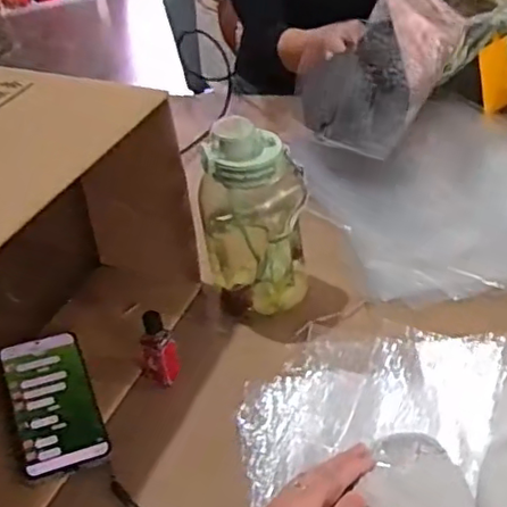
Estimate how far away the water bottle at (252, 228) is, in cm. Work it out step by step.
Edges: (252, 122), (250, 312)
Real span across the view ≈ 20.2 cm
Apparent span = √((252 - 250)² + (312 - 122)²) = 190 px
Focal length ≈ 690 px
Depth = focal length · real span / apparent span = 690 · 20.2 / 190 = 73.4 cm
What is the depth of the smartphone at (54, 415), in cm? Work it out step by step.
Edges: (39, 338), (70, 472)
Real span across the view ≈ 13.1 cm
Apparent span = √((70 - 39)² + (472 - 338)²) = 138 px
Depth = focal length · real span / apparent span = 690 · 13.1 / 138 = 65.5 cm
